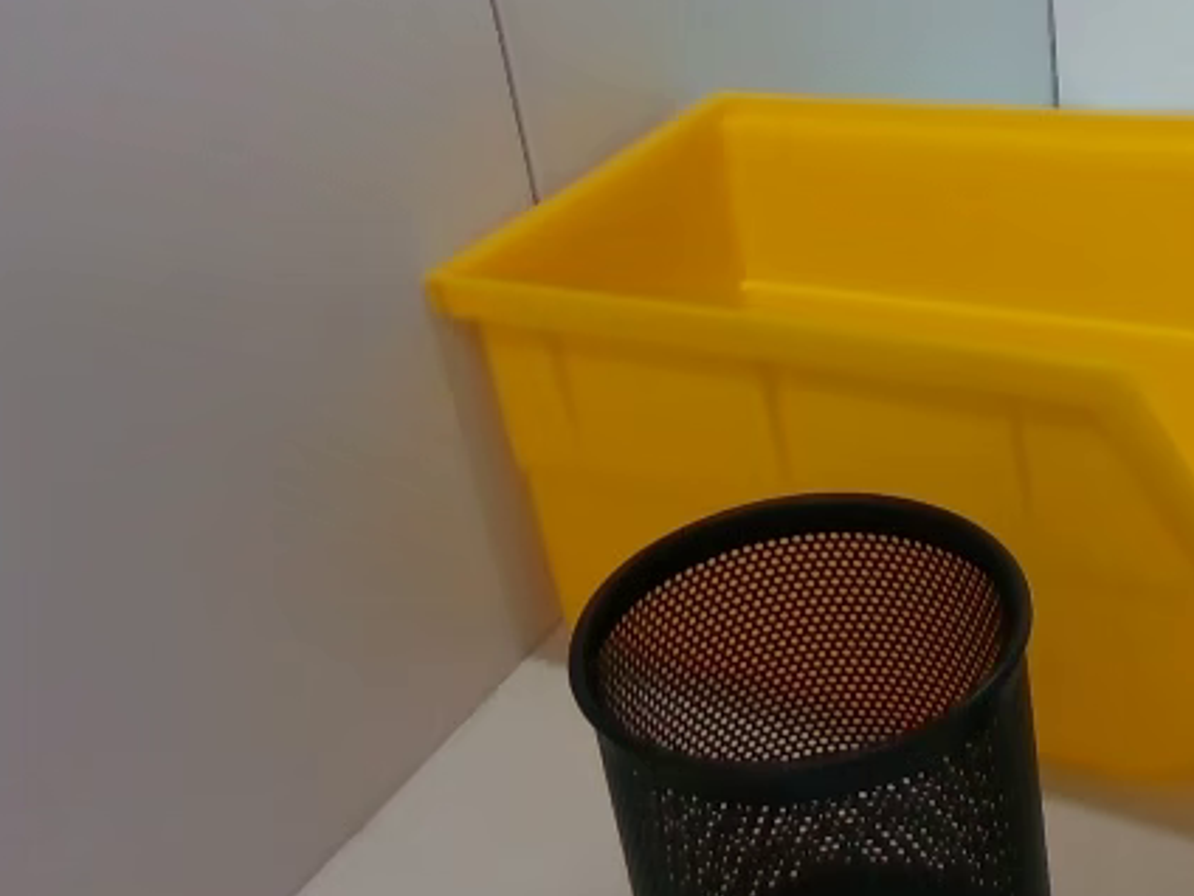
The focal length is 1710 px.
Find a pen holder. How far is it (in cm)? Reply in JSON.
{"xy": [798, 677], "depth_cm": 34.8}
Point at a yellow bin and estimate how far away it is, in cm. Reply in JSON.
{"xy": [1125, 339], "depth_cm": 48.2}
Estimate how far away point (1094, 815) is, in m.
0.396
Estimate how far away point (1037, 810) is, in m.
0.314
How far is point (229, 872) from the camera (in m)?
0.389
